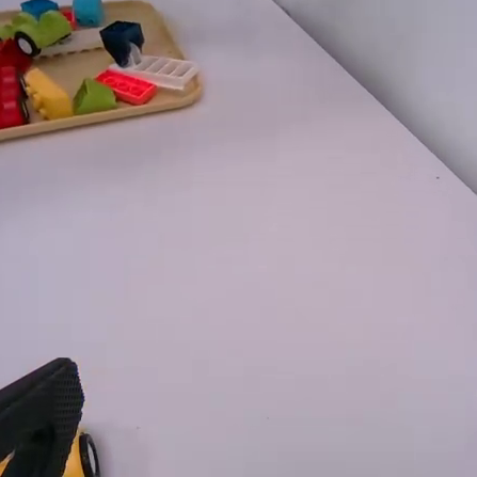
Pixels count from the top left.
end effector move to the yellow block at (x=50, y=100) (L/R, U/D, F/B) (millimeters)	left: 225; up: 6; forward: 347
